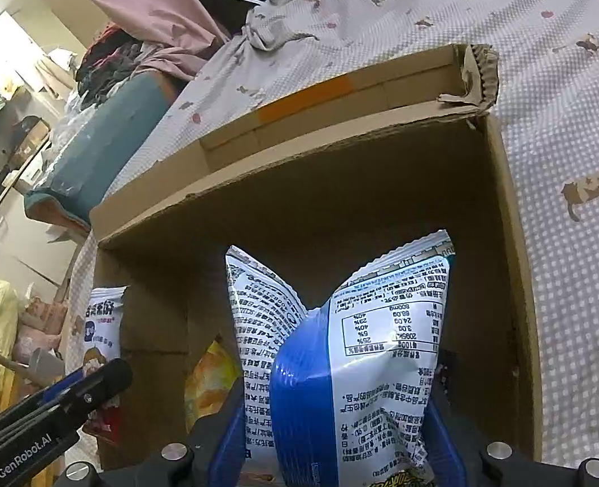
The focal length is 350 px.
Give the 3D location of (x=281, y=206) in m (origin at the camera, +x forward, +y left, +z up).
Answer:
(0.200, 0.010, 0.021)

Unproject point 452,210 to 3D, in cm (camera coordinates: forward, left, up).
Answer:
(19.8, -9.2, 2.3)

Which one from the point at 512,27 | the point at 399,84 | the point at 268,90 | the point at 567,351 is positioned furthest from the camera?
the point at 268,90

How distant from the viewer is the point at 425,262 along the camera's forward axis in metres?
0.106

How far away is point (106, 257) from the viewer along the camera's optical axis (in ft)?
0.829

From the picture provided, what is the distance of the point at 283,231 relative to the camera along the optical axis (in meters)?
0.237

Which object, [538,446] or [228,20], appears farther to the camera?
[228,20]

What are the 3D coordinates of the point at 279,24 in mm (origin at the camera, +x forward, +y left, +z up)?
(805, 68, 594)

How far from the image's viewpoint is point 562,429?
0.448ft

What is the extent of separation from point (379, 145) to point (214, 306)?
21.4 centimetres

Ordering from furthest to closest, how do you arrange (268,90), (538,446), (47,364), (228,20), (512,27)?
1. (47,364)
2. (228,20)
3. (268,90)
4. (512,27)
5. (538,446)

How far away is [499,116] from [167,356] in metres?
0.391

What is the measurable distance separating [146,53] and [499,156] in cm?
93.9

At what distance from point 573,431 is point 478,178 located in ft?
0.515

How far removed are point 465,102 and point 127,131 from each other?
643 mm

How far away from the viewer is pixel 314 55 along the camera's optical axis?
606 millimetres

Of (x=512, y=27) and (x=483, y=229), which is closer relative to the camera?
(x=483, y=229)

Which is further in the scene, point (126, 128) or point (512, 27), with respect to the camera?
point (126, 128)

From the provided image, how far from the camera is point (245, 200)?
0.191 m

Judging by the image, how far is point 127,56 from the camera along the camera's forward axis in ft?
2.469

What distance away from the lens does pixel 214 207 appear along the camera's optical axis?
0.650ft

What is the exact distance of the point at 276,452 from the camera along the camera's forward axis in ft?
0.287

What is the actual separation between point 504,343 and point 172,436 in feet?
0.896
